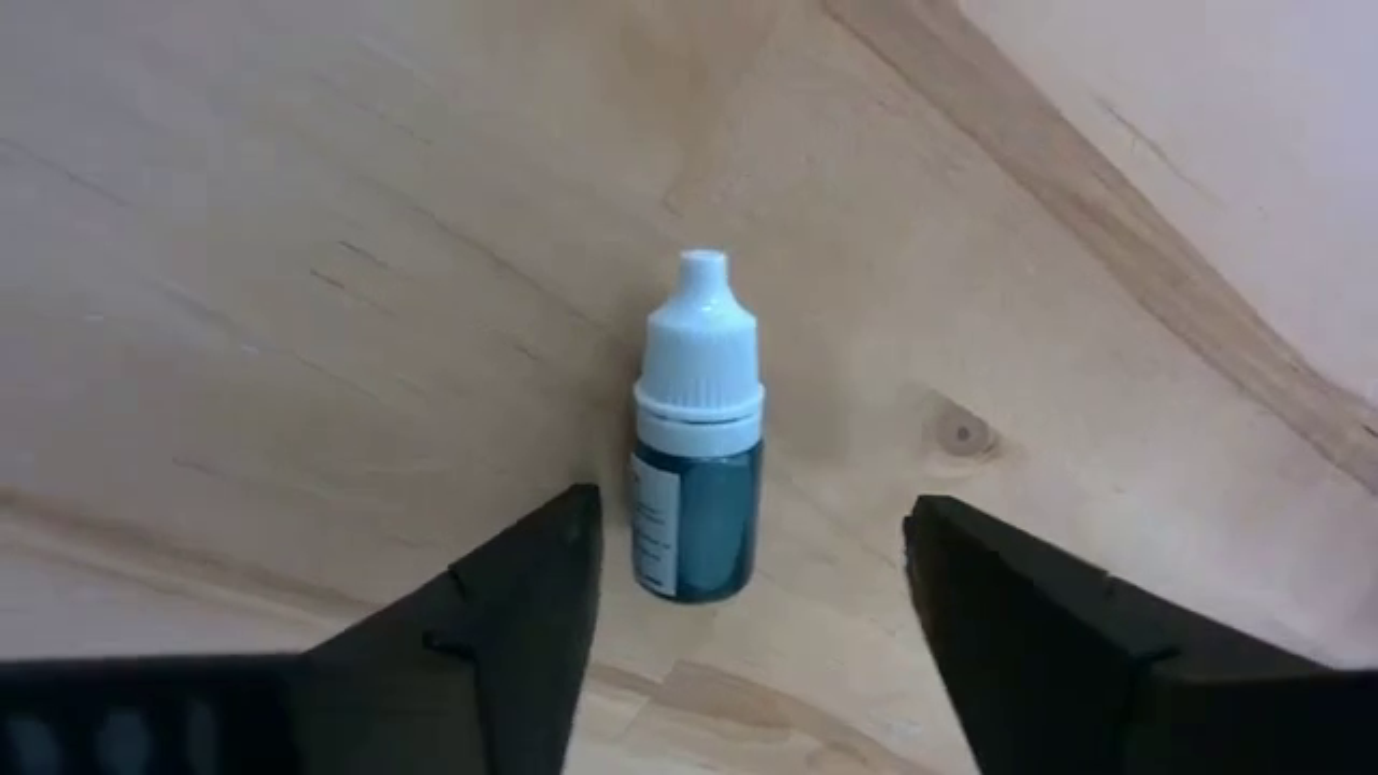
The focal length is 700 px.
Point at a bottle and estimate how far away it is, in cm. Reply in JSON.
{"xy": [700, 390], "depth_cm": 9.4}
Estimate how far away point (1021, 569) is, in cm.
7.7
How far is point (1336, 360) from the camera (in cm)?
14.3
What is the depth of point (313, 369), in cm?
9.4
